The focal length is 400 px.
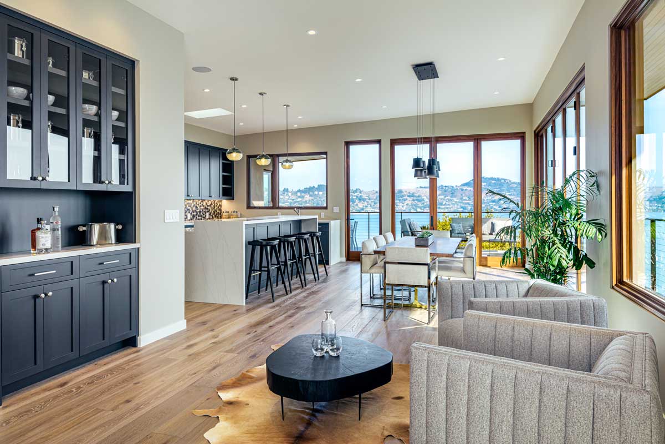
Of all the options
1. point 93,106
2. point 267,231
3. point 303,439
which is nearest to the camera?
point 303,439

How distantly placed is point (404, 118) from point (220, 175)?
4451 mm

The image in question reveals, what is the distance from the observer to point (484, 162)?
326 inches

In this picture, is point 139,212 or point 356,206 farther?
point 356,206

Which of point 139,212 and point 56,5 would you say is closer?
point 56,5

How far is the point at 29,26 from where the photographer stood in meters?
2.87

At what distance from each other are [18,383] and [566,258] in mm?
4201

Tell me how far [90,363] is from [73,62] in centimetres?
241

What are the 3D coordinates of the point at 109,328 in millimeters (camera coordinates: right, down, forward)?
(-1869, 894, 3377)

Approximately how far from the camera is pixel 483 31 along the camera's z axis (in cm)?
443

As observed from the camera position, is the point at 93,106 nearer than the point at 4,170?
No

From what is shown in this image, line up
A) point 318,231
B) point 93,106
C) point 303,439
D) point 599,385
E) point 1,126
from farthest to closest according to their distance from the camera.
1. point 318,231
2. point 93,106
3. point 1,126
4. point 303,439
5. point 599,385

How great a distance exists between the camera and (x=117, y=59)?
3547 millimetres

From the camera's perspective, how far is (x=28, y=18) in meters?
2.85

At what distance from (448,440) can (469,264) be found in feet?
11.4

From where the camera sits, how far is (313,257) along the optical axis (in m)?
7.35

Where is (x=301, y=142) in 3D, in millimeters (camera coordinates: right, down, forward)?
(-721, -1851, 9445)

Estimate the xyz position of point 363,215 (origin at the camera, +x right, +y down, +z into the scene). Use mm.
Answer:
(705, -156, 9078)

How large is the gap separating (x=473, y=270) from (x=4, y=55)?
4646 mm

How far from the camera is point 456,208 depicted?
8.48 metres

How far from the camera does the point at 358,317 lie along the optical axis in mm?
4555

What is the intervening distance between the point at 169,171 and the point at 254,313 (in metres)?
1.89

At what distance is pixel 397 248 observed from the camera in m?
4.42
